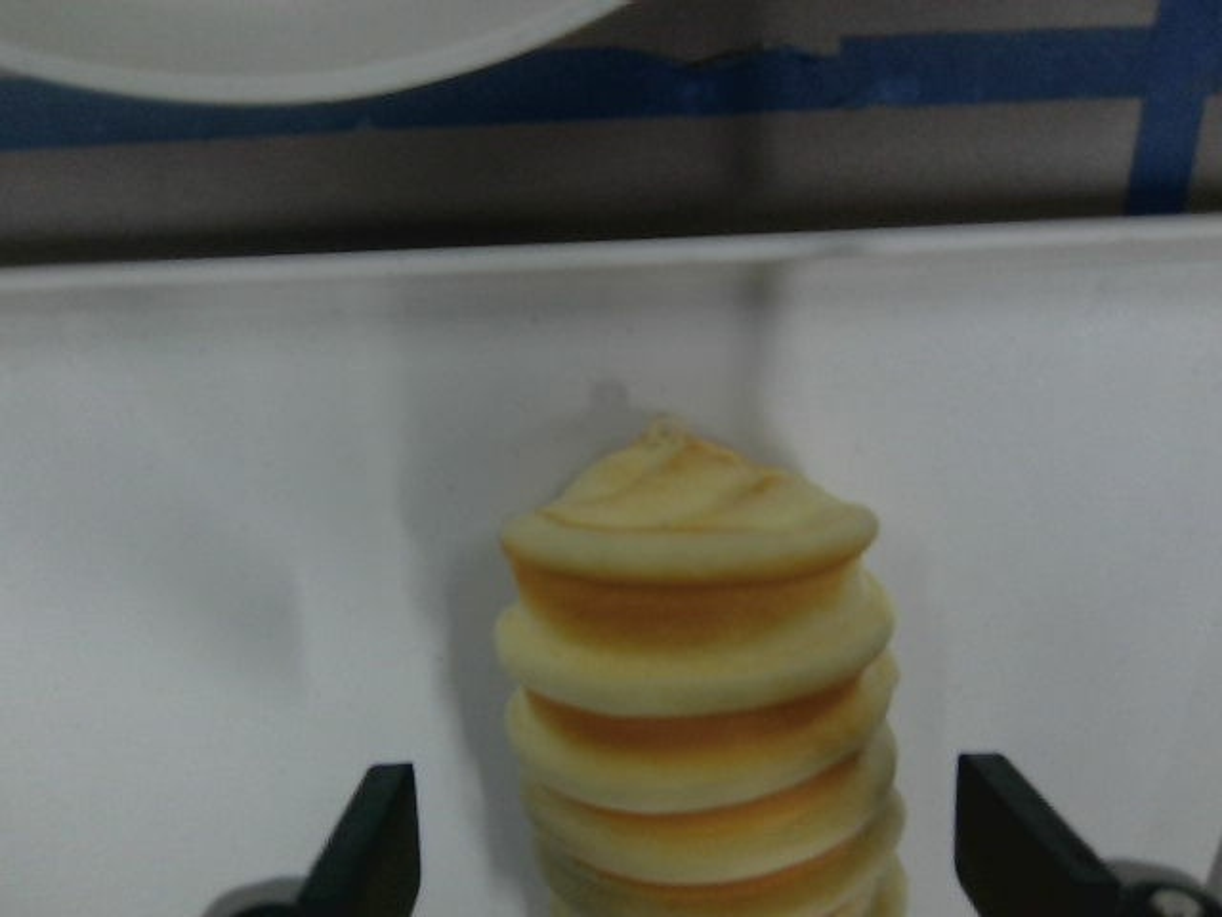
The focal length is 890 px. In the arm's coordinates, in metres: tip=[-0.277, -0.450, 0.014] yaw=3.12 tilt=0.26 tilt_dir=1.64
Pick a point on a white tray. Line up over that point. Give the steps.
White tray: at (264, 459)
Going straight down, the gripper lands at: (680, 778)
Gap right in the image ≈ -0.070 m
Gap up in the image ≈ 0.058 m
Image right, in the arm's axes = (cos(yaw), sin(yaw)) = (cos(3.12), sin(3.12)) = (-1.000, 0.022)
Image up, in the arm's axes = (-sin(yaw), cos(yaw)) = (-0.022, -1.000)
Move = gap right × image right + gap up × image up = -0.070 × (-1.000, 0.022) + 0.058 × (-0.022, -1.000) = (0.069, -0.060) m
Goal = tip + move = (-0.277, -0.450) + (0.069, -0.060) = (-0.208, -0.510) m
Length of the move = √(0.069² + (-0.060)²) = 0.091 m
Lined up before moving (within 0.02 m)? 0.091 ≥ 0.02, so no
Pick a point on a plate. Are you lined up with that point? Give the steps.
Plate: at (163, 48)
Going straight down, the gripper lands at: (680, 778)
Gap right in the image ≈ -0.065 m
Gap up in the image ≈ 0.121 m
Image right, in the arm's axes = (cos(yaw), sin(yaw)) = (cos(3.12), sin(3.12)) = (-1.000, 0.022)
Image up, in the arm's axes = (-sin(yaw), cos(yaw)) = (-0.022, -1.000)
Move = gap right × image right + gap up × image up = -0.065 × (-1.000, 0.022) + 0.121 × (-0.022, -1.000) = (0.062, -0.122) m
Goal = tip + move = (-0.277, -0.450) + (0.062, -0.122) = (-0.215, -0.572) m
Length of the move = √(0.062² + (-0.122)²) = 0.137 m
Lined up (within 0.02 m)? 0.137 ≥ 0.02, so no
